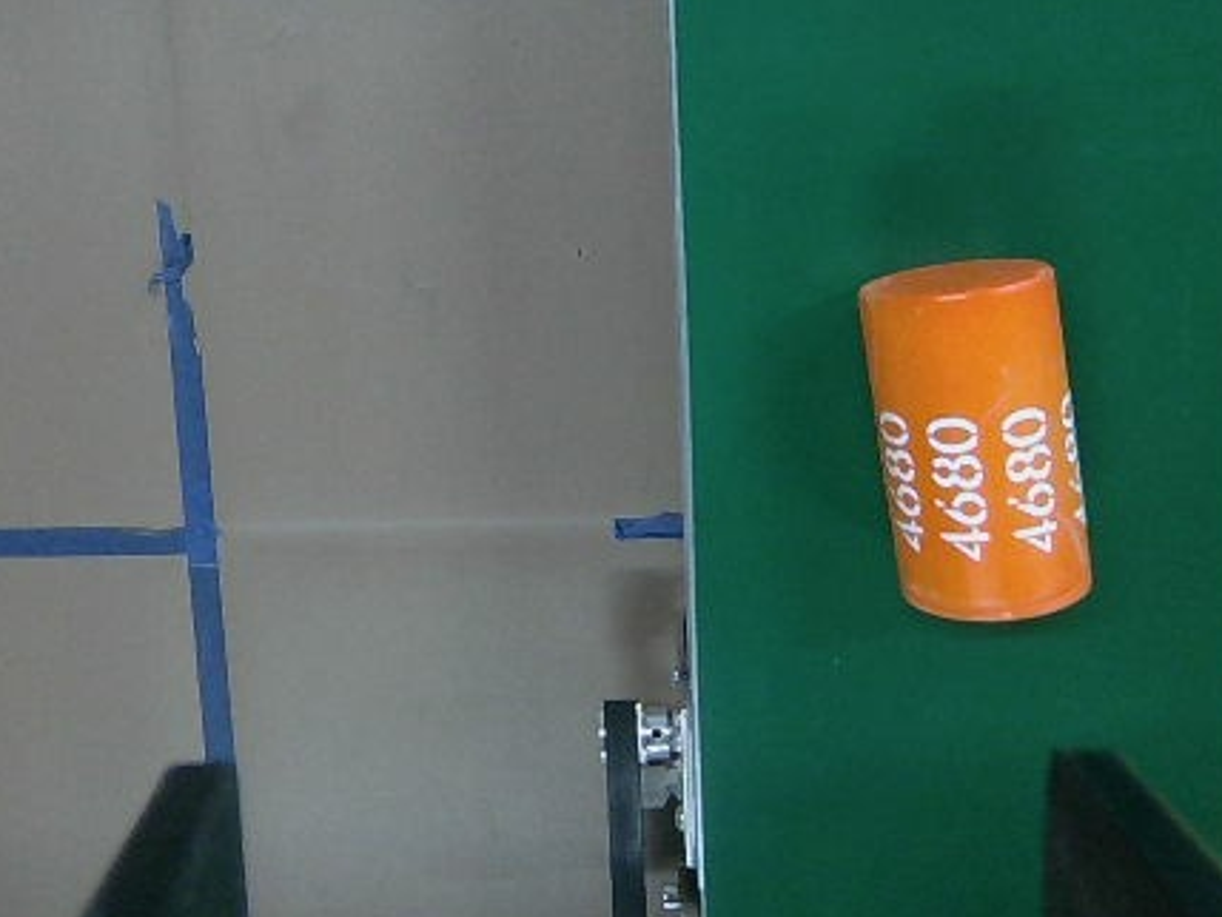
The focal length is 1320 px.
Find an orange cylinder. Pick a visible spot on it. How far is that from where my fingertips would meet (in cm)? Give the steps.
Where the fingertips would meet: at (638, 796), depth ≈ 16.0 cm
Orange cylinder: at (967, 337), depth ≈ 30.6 cm
Forward = object depth - fingertip depth = 30.6 - 16.0 = 14.6 cm
Right of the fingertips ≈ 8.6 cm
Down from the fingertips ≈ -5.2 cm
Total distance = √(forward² + right² + down²) = √(14.6² + 8.6² + (-5.2)²) = 17.7 cm
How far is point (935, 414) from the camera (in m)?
0.31
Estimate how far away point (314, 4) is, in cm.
40.7
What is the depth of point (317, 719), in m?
0.45
